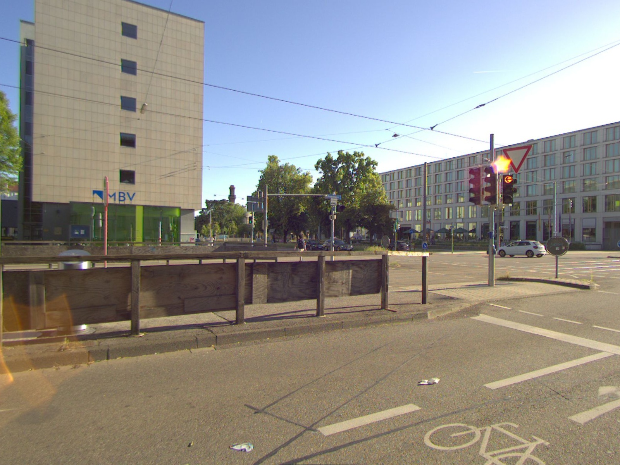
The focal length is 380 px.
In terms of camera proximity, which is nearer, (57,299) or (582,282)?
(57,299)

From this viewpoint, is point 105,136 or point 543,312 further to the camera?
point 105,136

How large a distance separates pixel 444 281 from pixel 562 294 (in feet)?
10.9

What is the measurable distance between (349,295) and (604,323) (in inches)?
185

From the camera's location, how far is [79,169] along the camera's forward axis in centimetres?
3432

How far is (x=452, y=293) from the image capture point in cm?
945

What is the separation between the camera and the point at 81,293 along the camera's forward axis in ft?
15.9

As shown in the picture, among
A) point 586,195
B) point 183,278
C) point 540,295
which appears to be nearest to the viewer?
point 183,278

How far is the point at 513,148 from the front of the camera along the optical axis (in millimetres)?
10817

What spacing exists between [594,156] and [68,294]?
90.4 meters

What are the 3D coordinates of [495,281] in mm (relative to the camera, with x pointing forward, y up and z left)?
(11418, -1437, -5601)

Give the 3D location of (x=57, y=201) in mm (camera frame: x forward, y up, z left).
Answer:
(33880, 2594, 22028)

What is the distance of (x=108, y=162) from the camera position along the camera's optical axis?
35433mm

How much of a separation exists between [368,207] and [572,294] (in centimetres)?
5154

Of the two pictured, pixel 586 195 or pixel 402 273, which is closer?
pixel 402 273

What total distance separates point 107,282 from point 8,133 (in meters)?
31.2

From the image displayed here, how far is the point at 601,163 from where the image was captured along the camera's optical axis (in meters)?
71.6

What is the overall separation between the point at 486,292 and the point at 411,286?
187 cm

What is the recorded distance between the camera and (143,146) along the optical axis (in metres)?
36.9

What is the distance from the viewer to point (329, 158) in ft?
213

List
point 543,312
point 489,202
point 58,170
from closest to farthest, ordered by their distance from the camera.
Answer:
point 543,312, point 489,202, point 58,170

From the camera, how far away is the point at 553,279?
39.6ft

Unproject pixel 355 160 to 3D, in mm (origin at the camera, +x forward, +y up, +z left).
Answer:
(66822, 12158, -7970)
